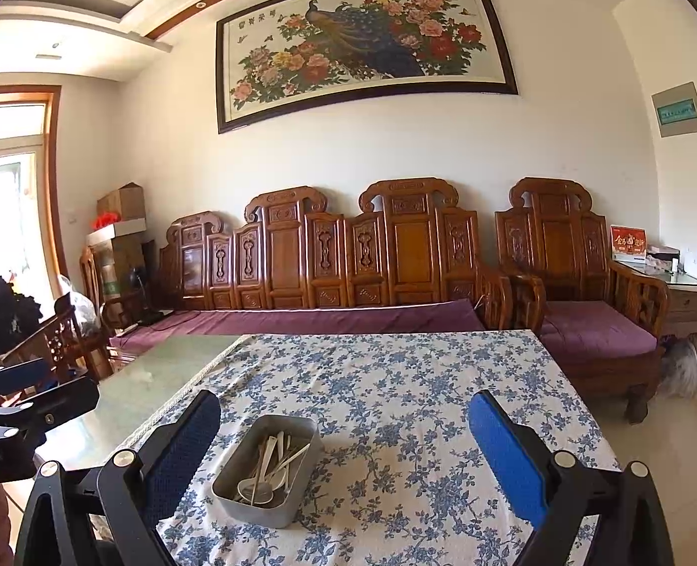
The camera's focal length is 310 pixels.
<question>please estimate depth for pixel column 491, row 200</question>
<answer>Depth: 146.7 centimetres.</answer>
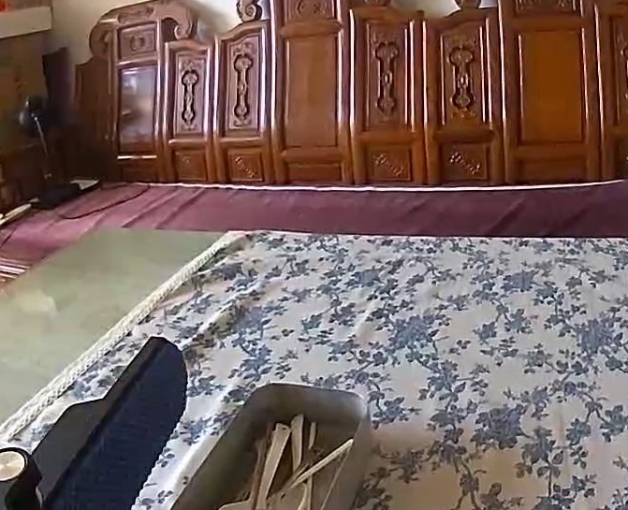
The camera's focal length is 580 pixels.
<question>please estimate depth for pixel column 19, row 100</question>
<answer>Depth: 196.3 centimetres.</answer>
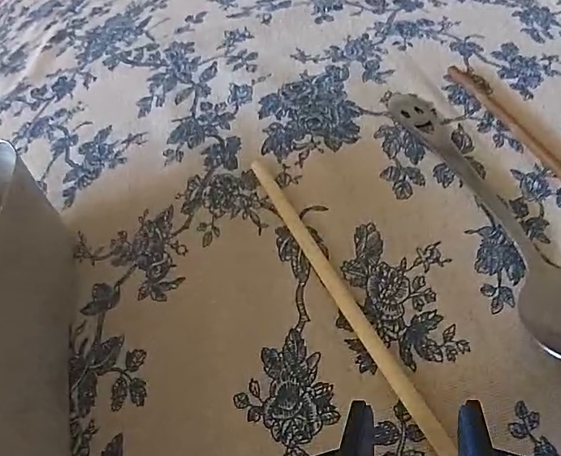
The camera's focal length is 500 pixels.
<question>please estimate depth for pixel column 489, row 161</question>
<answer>Depth: 19.5 centimetres.</answer>
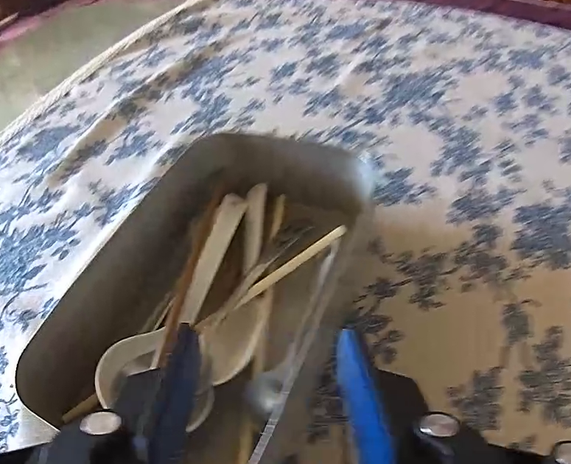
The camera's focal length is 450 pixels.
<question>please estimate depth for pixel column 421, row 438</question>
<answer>Depth: 7.7 centimetres.</answer>
